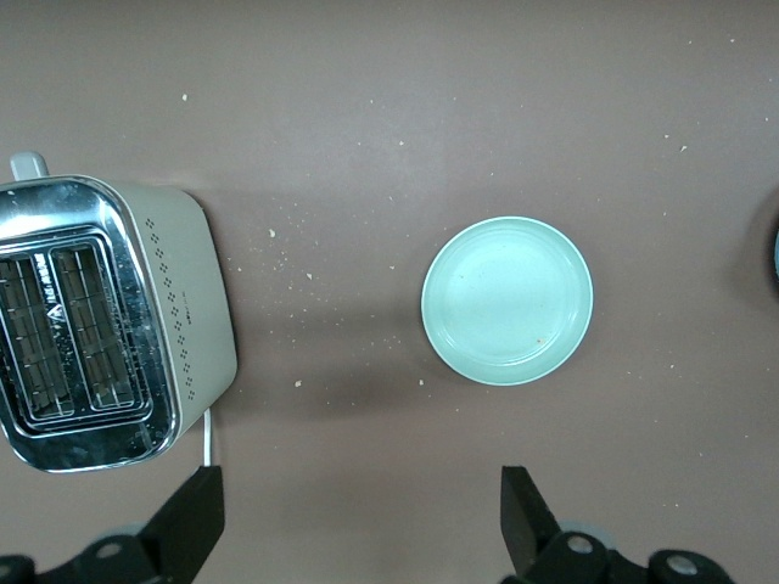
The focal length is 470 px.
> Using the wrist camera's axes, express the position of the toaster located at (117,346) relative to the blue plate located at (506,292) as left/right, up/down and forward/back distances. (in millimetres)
Left by 381 millimetres, then down by 49 millimetres, then back by 141 millimetres
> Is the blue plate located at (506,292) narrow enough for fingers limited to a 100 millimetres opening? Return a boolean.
False
